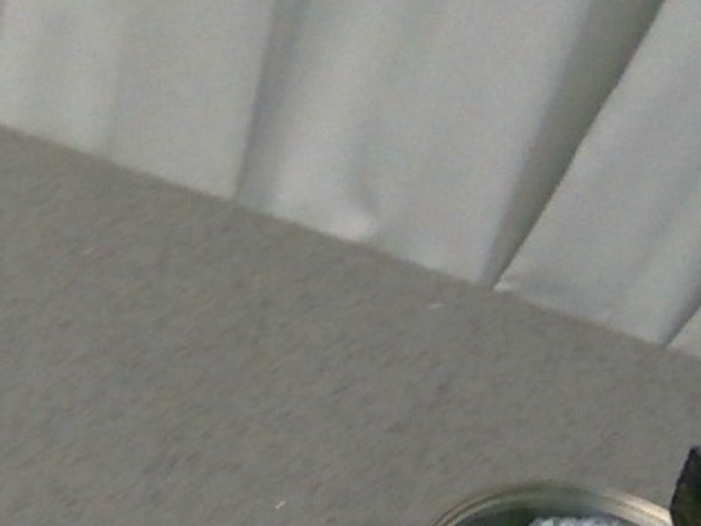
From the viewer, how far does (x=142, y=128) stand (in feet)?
2.089

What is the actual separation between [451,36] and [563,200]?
127 millimetres

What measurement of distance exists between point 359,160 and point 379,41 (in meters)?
0.083

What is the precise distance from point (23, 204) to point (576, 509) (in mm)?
401

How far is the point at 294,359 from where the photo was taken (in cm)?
53.9

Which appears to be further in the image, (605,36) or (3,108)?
(3,108)

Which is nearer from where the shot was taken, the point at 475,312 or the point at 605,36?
the point at 605,36

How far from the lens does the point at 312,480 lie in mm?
465

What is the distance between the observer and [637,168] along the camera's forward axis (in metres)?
0.579

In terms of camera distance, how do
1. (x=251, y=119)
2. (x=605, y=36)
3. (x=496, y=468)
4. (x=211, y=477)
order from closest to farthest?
1. (x=211, y=477)
2. (x=496, y=468)
3. (x=605, y=36)
4. (x=251, y=119)

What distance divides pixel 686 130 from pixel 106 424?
0.378 meters

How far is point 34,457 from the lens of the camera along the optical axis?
42.1 cm

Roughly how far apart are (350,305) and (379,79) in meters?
0.147

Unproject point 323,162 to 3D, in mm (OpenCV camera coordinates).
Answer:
(-20, -70, 634)

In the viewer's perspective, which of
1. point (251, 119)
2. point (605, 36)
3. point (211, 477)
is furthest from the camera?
point (251, 119)

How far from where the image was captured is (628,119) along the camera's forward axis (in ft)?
1.829

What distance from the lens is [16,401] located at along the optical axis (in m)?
0.447

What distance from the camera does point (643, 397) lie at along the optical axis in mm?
607

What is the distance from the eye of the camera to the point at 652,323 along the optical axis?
657 mm

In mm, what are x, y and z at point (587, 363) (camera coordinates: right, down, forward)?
(155, 68, 619)

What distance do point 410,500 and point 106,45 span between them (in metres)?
0.366

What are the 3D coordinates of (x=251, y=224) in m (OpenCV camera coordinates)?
(-0.071, -0.027, 0.639)

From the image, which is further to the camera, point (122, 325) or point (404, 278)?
point (404, 278)
